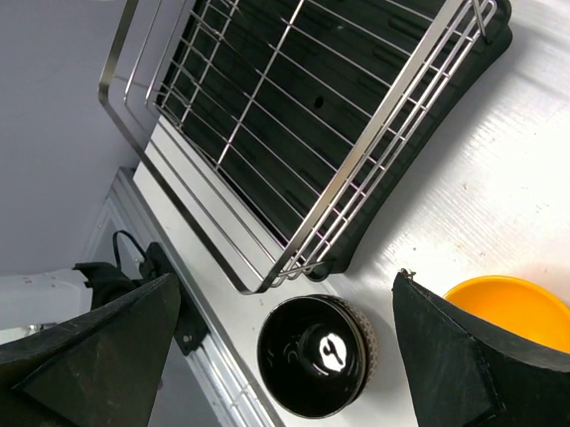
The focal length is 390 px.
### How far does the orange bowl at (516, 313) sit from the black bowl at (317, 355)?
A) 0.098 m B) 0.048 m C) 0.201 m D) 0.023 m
C

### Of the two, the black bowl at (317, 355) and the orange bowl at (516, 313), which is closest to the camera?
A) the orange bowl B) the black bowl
A

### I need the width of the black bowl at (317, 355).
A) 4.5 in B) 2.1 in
A

